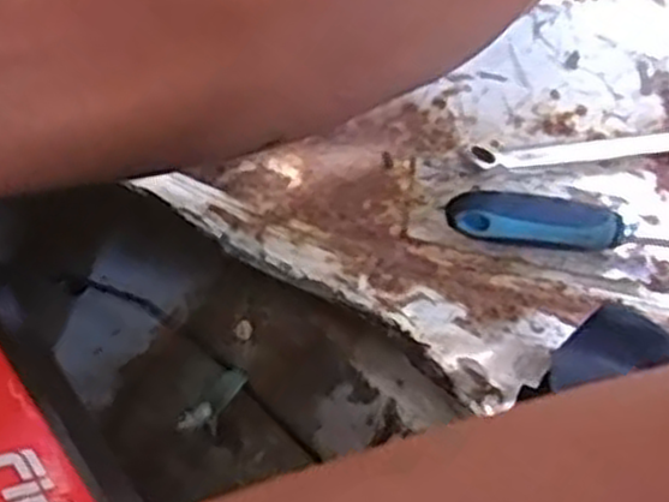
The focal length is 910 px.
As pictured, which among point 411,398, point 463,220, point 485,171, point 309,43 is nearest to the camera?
point 309,43

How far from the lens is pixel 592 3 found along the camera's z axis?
1.407 ft

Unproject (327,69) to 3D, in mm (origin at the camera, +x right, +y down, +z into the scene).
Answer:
(-3, -54, 278)

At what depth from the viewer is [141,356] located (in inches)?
14.73

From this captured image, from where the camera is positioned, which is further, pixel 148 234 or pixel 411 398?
pixel 148 234

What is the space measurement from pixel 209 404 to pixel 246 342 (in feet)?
0.092

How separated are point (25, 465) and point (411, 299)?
0.159 meters

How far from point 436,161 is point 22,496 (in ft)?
0.784

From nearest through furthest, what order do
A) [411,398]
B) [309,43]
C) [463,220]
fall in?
[309,43], [411,398], [463,220]

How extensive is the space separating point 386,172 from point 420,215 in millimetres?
27

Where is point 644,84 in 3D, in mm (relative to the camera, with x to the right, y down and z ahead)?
(131, -71, 429)

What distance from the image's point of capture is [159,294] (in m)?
0.363

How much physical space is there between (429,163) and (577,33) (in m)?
0.092

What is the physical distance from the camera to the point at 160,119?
0.244 m

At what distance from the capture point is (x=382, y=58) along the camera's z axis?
29.4cm

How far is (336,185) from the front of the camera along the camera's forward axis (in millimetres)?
368

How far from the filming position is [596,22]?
1.396ft

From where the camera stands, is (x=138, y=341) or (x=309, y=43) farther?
(x=138, y=341)

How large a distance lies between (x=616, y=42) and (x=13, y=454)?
325 millimetres

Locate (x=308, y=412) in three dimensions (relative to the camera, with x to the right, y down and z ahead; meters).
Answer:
(-0.010, 0.059, 0.330)

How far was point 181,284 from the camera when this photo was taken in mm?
361

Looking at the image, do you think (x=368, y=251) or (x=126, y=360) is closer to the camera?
(x=368, y=251)

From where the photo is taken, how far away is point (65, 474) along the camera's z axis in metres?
0.208
